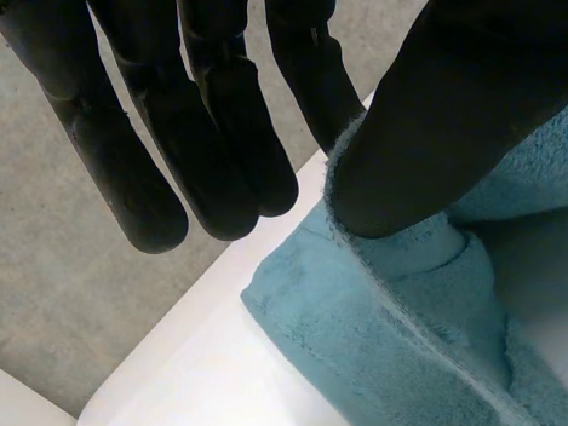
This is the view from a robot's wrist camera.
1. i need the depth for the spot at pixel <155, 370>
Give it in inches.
21.2
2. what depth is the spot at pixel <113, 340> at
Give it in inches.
25.9
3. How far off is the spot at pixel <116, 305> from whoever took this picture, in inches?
25.8
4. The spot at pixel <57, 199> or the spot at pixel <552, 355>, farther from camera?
spot at pixel <57, 199>
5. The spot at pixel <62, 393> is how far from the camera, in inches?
25.3
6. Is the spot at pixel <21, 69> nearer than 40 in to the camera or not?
Yes
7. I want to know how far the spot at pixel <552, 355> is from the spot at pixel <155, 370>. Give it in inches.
18.0
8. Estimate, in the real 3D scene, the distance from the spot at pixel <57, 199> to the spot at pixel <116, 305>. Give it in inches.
6.5
